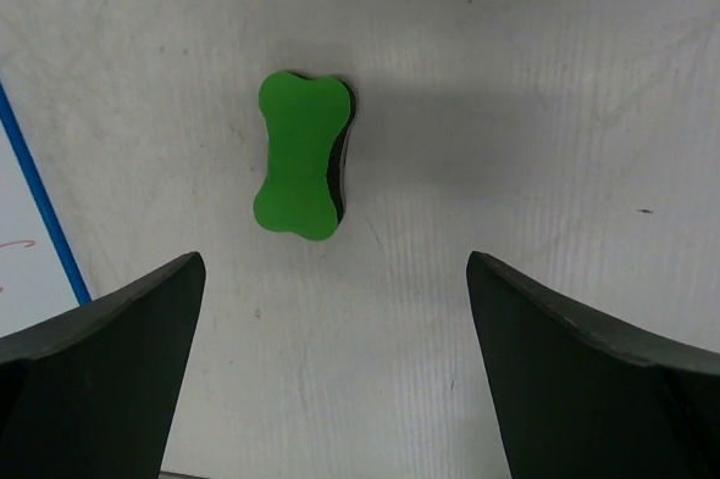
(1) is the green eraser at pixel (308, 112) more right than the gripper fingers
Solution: No.
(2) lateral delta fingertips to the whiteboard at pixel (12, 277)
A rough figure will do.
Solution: Best guess: 8 inches left.
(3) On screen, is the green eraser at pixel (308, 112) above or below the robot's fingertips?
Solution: In the image, the green eraser at pixel (308, 112) is above the robot's fingertips.
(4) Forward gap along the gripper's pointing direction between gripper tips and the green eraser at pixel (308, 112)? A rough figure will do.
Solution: 3 inches or so.
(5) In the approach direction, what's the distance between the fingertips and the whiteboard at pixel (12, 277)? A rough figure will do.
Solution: About 3 inches along the axis.
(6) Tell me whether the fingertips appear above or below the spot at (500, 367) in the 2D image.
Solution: In the 2D image, the fingertips are above the spot at (500, 367).
